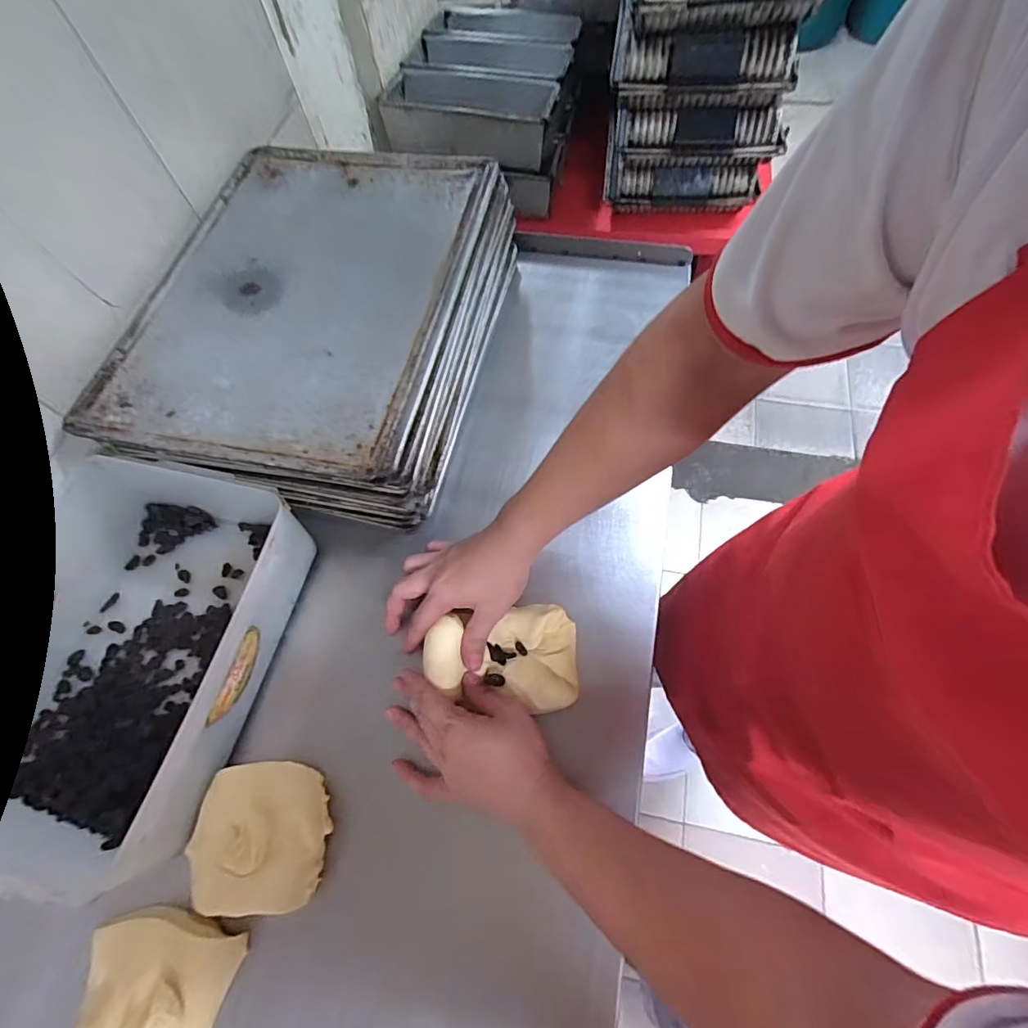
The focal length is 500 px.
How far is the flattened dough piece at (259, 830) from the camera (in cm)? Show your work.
Endpoints: (259, 761), (259, 916)
Actual span ≈ 13.3 cm
Span in pixels = 916 - 761 = 155 px
Distance = focal length · actual span / span in pixels = 500 · 13.3 / 155 = 42.9 cm
